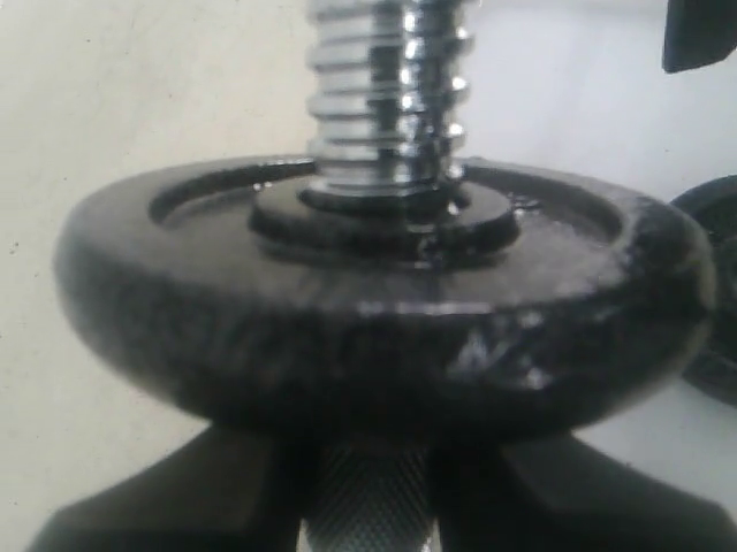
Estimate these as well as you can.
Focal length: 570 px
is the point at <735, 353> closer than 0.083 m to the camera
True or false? false
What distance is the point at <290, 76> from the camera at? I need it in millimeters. 348 mm
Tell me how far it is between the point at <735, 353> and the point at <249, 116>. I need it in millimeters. 274 mm
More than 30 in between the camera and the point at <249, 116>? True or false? false
